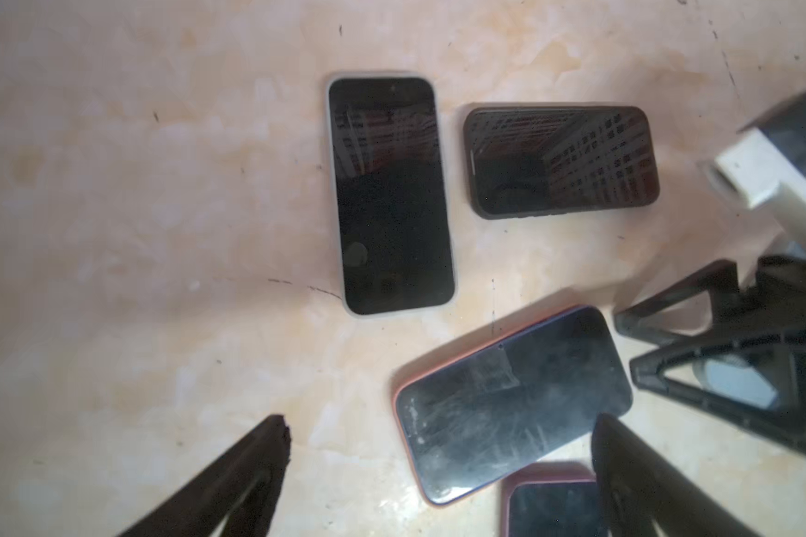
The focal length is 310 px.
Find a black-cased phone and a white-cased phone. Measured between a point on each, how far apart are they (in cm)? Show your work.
Black-cased phone: at (560, 159), depth ≈ 22.6 cm
White-cased phone: at (390, 194), depth ≈ 20.2 cm
Gap in the image plane ≈ 12.3 cm
Depth gap = 22.6 - 20.2 = 2.4 cm
Total distance = √(gap in the image plane² + depth gap²) = √(12.3² + 2.4²) = 12.5 cm
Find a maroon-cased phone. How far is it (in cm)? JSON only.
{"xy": [551, 506], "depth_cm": 20.3}
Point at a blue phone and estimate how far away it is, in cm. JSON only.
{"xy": [513, 404], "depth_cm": 20.3}
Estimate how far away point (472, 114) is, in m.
0.216
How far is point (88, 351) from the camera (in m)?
0.176
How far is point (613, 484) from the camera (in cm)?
8.3
